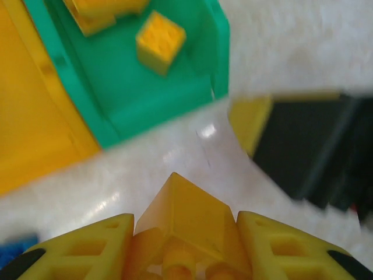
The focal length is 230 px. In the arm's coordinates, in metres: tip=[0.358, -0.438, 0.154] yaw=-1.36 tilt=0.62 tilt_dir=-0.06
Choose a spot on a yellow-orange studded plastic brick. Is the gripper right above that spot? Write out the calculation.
Yellow-orange studded plastic brick: pixel (186, 210)
Going straight down, the gripper lands at: (184, 225)
Gap right in the picture ≈ -0.002 m
Gap up in the picture ≈ 0.009 m
Picture right, in the arm's axes = (cos(yaw), sin(yaw)) = (cos(-1.36), sin(-1.36)) = (0.209, -0.978)
Picture up, in the arm's axes = (-sin(yaw), cos(yaw)) = (0.978, 0.209)
Move = gap right × picture right + gap up × picture up = -0.002 × (0.209, -0.978) + 0.009 × (0.978, 0.209) = (0.008, 0.004) m
Goal = tip + move = (0.358, -0.438) + (0.008, 0.004) = (0.366, -0.434) m
Distance to move = √(0.008² + 0.004²) = 0.009 m
Lined up (within 0.02 m)? 0.009 < 0.02, so yes
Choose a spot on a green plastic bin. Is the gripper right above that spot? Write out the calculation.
Green plastic bin: pixel (146, 111)
Going straight down, the gripper lands at: (184, 225)
Gap right in the picture ≈ -0.016 m
Gap up in the picture ≈ 0.070 m
Picture right, in the arm's axes = (cos(yaw), sin(yaw)) = (cos(-1.36), sin(-1.36)) = (0.209, -0.978)
Picture up, in the arm's axes = (-sin(yaw), cos(yaw)) = (0.978, 0.209)
Move = gap right × picture right + gap up × picture up = -0.016 × (0.209, -0.978) + 0.070 × (0.978, 0.209) = (0.065, 0.030) m
Goal = tip + move = (0.358, -0.438) + (0.065, 0.030) = (0.423, -0.408) m
Distance to move = √(0.065² + 0.030²) = 0.072 m
Lined up (within 0.02 m)? 0.072 ≥ 0.02, so no
